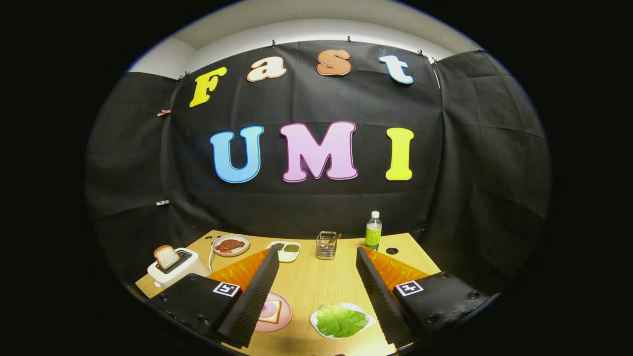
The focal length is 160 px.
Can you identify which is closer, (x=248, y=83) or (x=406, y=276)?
(x=406, y=276)

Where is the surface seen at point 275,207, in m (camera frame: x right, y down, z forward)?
(-0.235, 0.133, 0.800)

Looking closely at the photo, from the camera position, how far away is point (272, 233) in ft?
2.723

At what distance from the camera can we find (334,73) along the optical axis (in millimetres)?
653

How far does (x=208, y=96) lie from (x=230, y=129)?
38.3 cm

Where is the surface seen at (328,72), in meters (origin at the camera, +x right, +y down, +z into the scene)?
(0.037, -0.670, 0.654)

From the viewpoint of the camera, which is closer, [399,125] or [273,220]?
[399,125]

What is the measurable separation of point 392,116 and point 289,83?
0.560 meters

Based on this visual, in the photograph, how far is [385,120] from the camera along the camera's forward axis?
0.702 metres

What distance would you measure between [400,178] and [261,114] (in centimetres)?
79.6

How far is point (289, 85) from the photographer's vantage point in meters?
0.673

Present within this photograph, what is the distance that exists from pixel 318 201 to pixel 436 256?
0.842 metres

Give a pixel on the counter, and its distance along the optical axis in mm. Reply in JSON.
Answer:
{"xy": [316, 277], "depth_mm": 478}

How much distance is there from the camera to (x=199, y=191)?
0.799m

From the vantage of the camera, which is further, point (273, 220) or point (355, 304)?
point (273, 220)

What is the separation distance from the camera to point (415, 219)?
2.652 ft

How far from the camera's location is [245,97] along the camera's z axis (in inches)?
27.11

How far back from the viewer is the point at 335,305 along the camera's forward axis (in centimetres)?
33.1

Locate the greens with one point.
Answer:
(341, 320)
